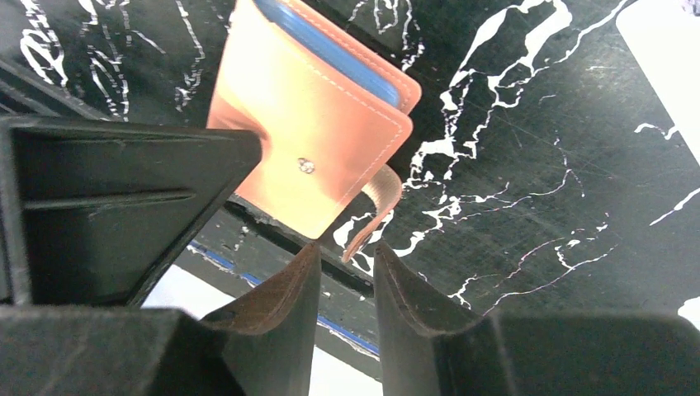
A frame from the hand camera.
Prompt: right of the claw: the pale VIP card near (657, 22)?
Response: Yes.

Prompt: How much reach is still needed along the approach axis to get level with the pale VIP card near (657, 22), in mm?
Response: 16 millimeters or so.

